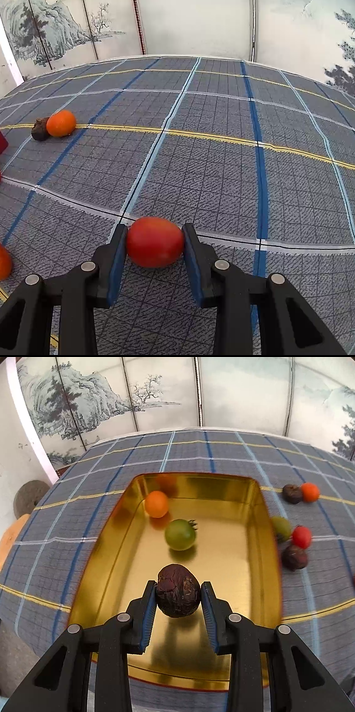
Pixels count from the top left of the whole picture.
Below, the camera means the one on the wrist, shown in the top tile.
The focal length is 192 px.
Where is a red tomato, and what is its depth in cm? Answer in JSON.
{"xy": [155, 242], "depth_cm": 9.6}
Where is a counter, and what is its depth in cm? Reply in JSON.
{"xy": [218, 172], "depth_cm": 16.0}
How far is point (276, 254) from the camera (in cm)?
10.6
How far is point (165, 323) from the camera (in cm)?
9.1
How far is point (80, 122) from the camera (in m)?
0.248
